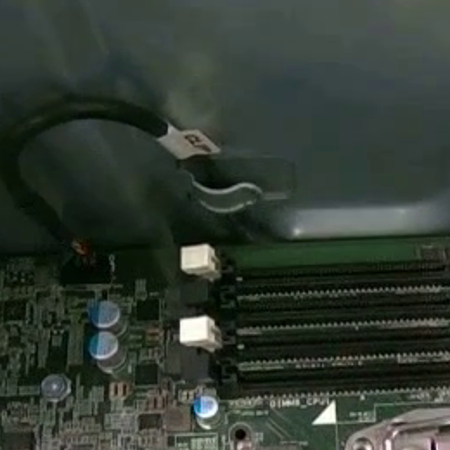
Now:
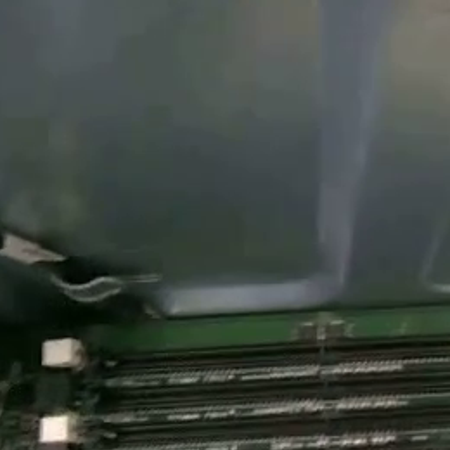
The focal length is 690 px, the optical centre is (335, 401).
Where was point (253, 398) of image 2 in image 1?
[379, 315]
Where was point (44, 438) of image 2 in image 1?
[184, 338]
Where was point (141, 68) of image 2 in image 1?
out of view
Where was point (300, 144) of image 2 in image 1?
out of view
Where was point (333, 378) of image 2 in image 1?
out of view
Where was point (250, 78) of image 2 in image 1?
out of view
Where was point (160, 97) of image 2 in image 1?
out of view
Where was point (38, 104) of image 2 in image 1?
out of view
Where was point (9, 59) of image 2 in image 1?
out of view
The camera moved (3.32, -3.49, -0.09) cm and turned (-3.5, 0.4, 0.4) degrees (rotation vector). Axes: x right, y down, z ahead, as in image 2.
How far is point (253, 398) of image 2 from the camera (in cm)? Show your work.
Match in image 1: (379, 315)
Lens distortion: small
Corrected for the turn = (379, 315) rotated by (3.5, -0.4, -0.4) degrees = (374, 272)
Disparity in y = 272 − 398 = -126 px
Pixels from centre = 272 − 401 = -129 px
Depth = (focal length × move down − pixels from centre × move ahead) ÷ disparity = (690 × (-3.49) − (-129) × (-0.09)) ÷ (-126) = (-2408.1 − 11.61) ÷ (-126) = -2419.71 ÷ (-126) = 19.2 cm
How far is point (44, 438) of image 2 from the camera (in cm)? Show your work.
Match in image 1: (184, 338)
Lens distortion: small
Corrected for the turn = (184, 338) rotated by (3.5, -0.4, -0.4) degrees = (177, 296)
Disparity in y = 296 − 438 = -142 px
Pixels from centre = 296 − 401 = -105 px
Depth = (focal length × move down − pixels from centre × move ahead) ÷ disparity = (690 × (-3.49) − (-105) × (-0.09)) ÷ (-142) = (-2408.1 − 9.45) ÷ (-142) = -2417.55 ÷ (-142) = 17.0 cm
